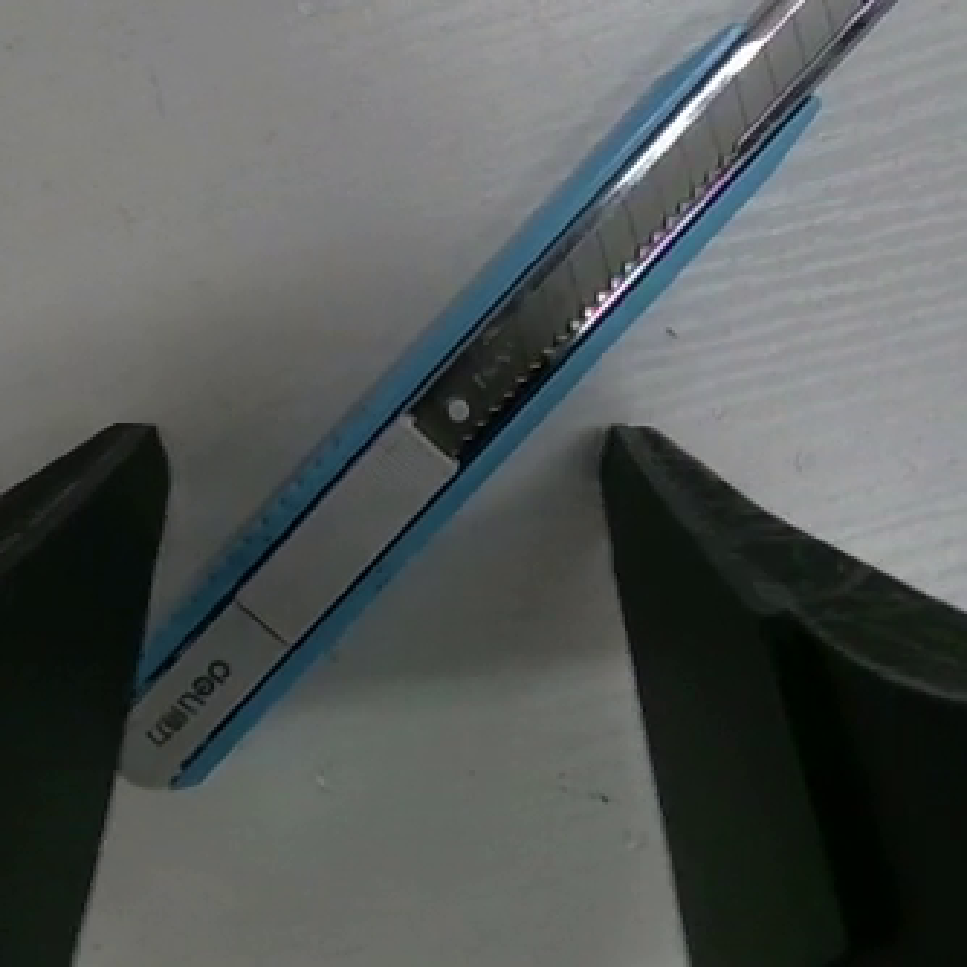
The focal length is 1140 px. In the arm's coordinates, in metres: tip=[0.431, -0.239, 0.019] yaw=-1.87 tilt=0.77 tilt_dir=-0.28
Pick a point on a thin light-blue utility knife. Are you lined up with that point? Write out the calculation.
Thin light-blue utility knife: at (505, 366)
Going straight down, the gripper lands at: (380, 446)
Offset right in the picture ~ 0.016 m
Offset up in the picture ~ 0.011 m
Picture right, in the arm's axes = (cos(yaw), sin(yaw)) = (cos(-1.87), sin(-1.87)) = (-0.295, -0.956)
Picture up, in the arm's axes = (-sin(yaw), cos(yaw)) = (0.956, -0.295)
Move = offset right * picture right + offset up * picture up = 0.016 * (-0.295, -0.956) + 0.011 * (0.956, -0.295) = (0.006, -0.019) m
Target = tip + move = (0.431, -0.239) + (0.006, -0.019) = (0.437, -0.258) m
Distance to move = sqrt(0.006**2 + (-0.019)**2) = 0.01992 m
Lined up (within 0.02 m)? 0.01992 < 0.02, so yes
